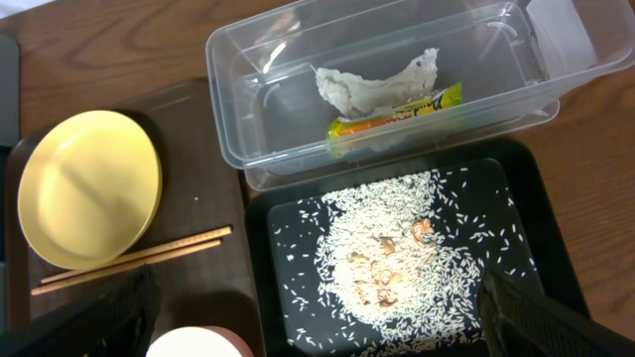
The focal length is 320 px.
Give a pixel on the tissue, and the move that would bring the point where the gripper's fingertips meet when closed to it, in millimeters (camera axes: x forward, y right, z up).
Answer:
(372,84), offset (240, 61, 131)

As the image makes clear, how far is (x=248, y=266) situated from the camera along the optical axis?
343 mm

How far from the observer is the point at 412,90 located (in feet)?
1.047

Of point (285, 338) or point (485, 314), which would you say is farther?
point (285, 338)

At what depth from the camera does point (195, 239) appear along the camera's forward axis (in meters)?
0.356

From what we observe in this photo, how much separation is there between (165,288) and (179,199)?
9.8 centimetres

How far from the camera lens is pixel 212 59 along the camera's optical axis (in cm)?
27.9

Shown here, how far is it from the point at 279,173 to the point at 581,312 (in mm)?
287

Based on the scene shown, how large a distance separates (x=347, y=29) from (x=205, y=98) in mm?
184

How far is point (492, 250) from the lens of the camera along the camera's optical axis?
30.5 centimetres

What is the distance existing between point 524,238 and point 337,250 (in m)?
0.177

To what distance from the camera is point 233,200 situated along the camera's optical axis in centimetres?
35.8

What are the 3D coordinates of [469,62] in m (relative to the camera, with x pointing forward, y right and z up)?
(0.342, 0.166, 0.122)

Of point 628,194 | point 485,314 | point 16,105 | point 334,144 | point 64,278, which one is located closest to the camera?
point 485,314

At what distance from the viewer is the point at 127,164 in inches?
15.24

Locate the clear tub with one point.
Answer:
(248, 59)

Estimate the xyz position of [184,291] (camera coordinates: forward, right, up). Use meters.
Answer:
(0.350, -0.142, -0.124)

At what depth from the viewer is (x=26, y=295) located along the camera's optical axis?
37.8 centimetres

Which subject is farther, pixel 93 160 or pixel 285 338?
pixel 93 160
